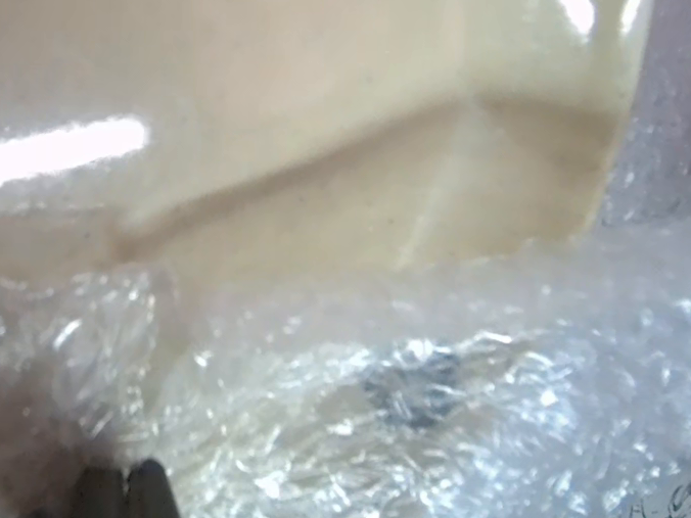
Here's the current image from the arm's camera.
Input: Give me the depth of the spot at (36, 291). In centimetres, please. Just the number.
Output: 8.1
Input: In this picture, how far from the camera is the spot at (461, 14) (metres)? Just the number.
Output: 0.122
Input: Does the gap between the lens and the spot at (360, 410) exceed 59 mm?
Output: Yes.
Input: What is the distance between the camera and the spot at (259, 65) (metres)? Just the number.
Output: 0.096
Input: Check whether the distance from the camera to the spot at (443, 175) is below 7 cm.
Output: No.
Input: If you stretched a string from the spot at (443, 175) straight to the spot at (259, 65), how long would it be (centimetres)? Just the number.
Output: 4.7
